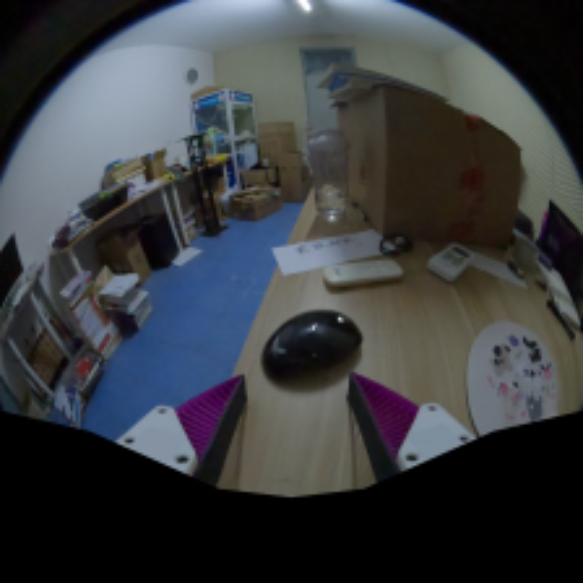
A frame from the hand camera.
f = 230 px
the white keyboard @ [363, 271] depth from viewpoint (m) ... 0.32
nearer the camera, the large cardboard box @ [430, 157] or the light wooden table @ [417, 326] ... light wooden table
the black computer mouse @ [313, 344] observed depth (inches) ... 8
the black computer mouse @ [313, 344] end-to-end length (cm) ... 9
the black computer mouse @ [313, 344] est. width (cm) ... 6
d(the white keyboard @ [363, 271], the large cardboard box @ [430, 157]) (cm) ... 26
